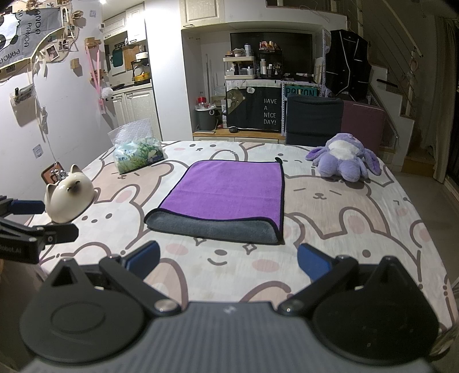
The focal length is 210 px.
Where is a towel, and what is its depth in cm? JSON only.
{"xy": [229, 189], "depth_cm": 56.1}
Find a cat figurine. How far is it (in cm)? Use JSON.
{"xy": [69, 198], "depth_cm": 47.4}
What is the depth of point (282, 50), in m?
2.005
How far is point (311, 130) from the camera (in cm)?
130.3
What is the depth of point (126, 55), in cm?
238.0
